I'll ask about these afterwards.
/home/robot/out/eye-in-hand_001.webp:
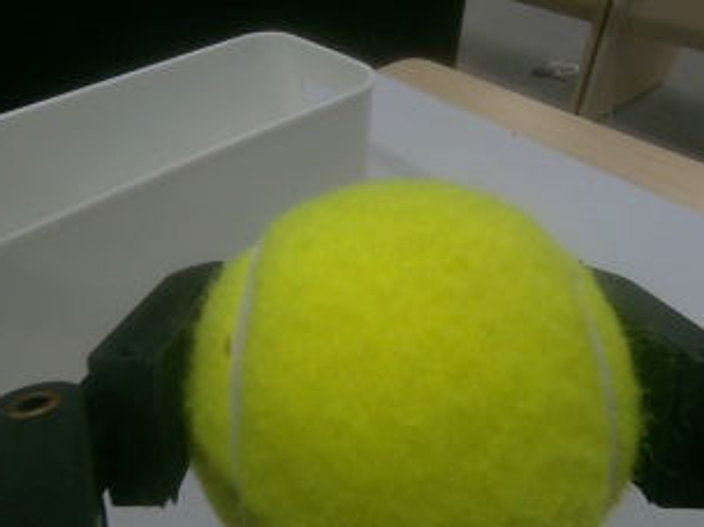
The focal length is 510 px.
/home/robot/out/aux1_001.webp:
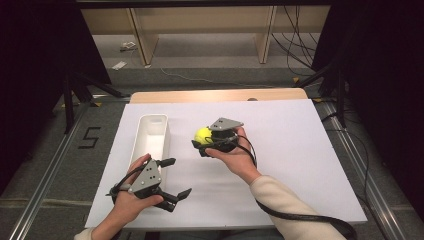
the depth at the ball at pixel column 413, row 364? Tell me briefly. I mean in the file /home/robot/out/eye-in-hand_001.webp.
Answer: It's about 5.4 cm away.
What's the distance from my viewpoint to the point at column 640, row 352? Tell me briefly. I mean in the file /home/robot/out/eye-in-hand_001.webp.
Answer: About 7.5 cm from the camera.
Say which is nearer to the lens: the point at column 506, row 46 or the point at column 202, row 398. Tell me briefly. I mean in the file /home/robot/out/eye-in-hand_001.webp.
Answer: Should be the point at column 202, row 398.
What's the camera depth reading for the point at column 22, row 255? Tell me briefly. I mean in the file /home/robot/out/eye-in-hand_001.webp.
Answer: 16.2 cm or so.
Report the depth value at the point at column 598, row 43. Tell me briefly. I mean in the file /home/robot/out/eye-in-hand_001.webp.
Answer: I'd estimate 148.7 cm.
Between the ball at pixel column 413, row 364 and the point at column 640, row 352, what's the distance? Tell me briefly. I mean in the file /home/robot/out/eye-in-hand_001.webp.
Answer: Just about 4.2 cm.
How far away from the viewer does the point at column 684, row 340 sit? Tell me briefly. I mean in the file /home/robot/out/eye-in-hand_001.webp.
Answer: It's 7.1 cm away.
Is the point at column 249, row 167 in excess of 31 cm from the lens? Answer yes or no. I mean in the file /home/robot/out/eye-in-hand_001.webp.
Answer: No.
